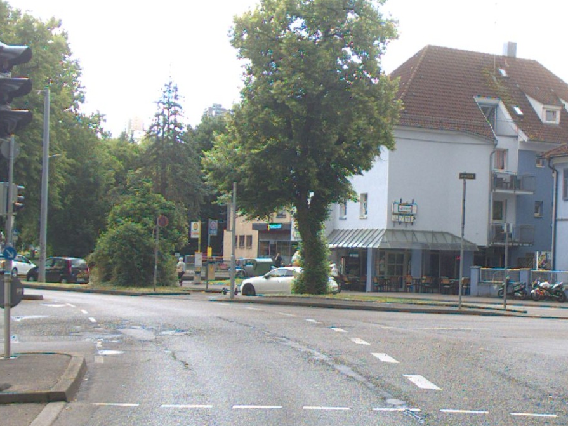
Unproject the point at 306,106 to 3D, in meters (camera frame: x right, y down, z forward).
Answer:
(0.79, -3.57, 36.22)

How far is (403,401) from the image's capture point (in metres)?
10.7

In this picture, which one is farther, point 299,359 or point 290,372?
point 299,359

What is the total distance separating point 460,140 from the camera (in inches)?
2273

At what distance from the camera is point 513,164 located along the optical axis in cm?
5979

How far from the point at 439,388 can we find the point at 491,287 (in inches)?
1577

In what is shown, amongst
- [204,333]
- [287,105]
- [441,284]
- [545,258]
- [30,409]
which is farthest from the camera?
[441,284]

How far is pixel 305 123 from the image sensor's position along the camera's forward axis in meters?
38.1

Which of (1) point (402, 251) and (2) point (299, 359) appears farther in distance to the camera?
(1) point (402, 251)

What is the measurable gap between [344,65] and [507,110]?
26.5 m

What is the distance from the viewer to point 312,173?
37.1 metres

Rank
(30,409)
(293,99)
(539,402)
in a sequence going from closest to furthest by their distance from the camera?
(30,409) < (539,402) < (293,99)

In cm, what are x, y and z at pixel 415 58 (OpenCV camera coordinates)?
(821, -921, 6398)

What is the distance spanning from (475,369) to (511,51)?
5440cm

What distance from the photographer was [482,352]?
17.3 metres

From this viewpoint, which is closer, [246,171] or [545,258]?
[246,171]

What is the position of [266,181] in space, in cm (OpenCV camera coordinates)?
(-65, -110, 3819)

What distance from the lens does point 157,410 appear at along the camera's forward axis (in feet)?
32.7

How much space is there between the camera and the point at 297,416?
9.62m

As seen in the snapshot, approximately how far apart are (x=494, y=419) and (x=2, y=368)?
6.07m

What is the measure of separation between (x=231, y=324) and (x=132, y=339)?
4.70 metres

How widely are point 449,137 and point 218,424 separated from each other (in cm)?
4981

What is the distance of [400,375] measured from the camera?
1323 centimetres
